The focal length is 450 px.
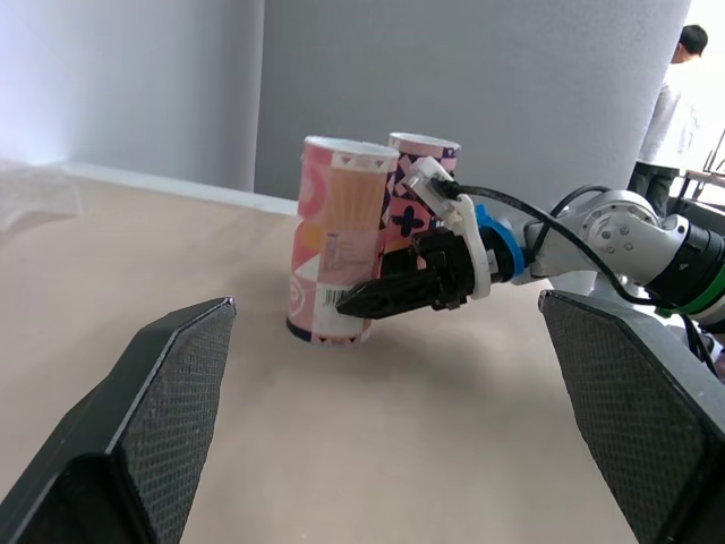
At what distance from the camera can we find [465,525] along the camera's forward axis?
20.7 centimetres

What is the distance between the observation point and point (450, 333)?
0.384m

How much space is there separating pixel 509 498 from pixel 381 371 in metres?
0.120

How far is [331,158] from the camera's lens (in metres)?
0.303

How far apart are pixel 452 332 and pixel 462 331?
0.037ft

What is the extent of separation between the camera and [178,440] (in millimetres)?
71

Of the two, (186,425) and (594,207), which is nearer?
(186,425)

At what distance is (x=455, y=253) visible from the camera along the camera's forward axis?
0.322 m

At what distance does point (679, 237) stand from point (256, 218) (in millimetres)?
471

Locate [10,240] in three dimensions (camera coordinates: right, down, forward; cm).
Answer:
(-33.8, -2.9, 41.9)

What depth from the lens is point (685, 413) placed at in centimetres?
6.0

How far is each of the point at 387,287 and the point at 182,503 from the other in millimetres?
258

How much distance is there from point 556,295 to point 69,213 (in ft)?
1.820

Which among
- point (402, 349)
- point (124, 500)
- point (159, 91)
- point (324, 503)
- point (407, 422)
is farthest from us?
point (159, 91)

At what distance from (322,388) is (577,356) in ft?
0.726

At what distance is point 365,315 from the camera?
331 mm

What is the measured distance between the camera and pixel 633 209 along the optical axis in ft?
1.018

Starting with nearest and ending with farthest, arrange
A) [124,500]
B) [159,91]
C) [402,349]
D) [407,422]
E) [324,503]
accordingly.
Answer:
[124,500] → [324,503] → [407,422] → [402,349] → [159,91]

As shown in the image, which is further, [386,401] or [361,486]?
[386,401]

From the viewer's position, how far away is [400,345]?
1.166 ft

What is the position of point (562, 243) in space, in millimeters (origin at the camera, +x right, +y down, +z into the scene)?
(148, -21, 332)

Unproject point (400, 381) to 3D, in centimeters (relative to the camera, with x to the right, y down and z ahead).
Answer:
(2.5, 7.6, 30.9)

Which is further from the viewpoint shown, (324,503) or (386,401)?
(386,401)
